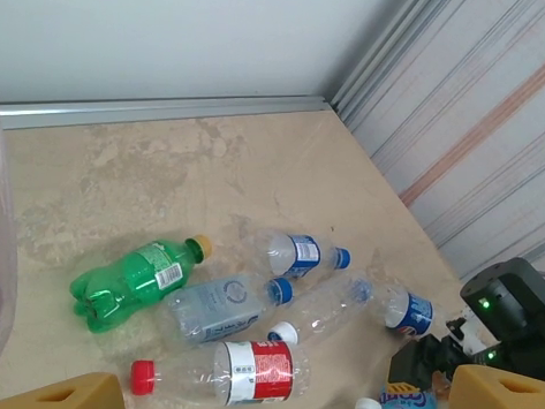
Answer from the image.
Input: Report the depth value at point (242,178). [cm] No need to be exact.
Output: 69 cm
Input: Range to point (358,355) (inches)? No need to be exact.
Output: 23 in
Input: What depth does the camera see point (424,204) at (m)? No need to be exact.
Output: 0.91 m
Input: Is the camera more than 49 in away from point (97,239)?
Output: Nope
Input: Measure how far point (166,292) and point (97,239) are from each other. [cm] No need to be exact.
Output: 11 cm
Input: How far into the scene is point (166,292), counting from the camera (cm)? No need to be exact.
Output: 46 cm
